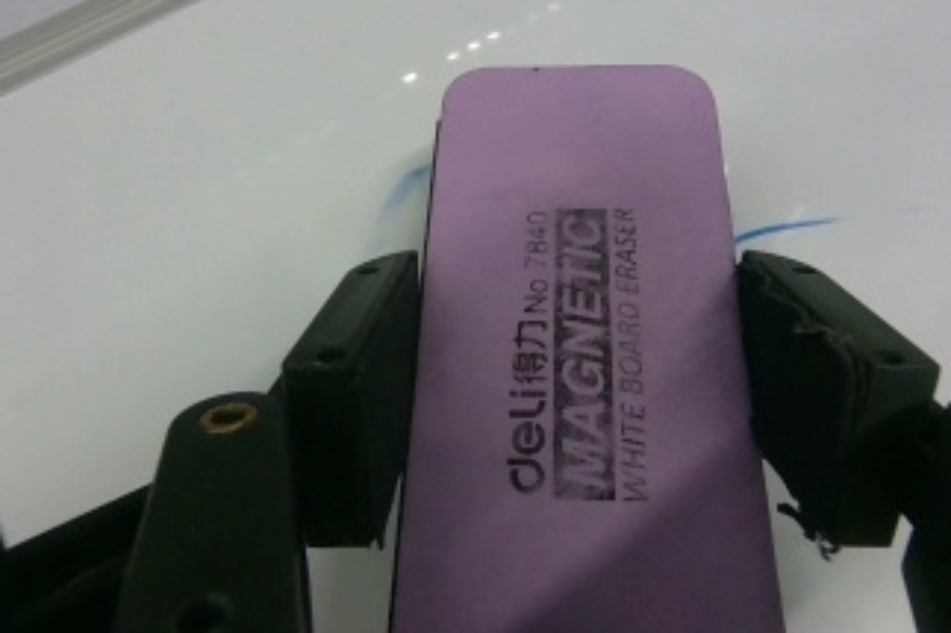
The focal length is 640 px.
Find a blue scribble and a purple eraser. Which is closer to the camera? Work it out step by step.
Blue scribble: pixel (784, 228), depth ≈ 13.6 cm
Purple eraser: pixel (584, 519), depth ≈ 7.8 cm
Depths: 7.8 < 13.6
Answer: purple eraser
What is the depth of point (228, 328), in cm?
13.2
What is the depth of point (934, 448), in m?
0.064
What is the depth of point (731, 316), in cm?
8.7
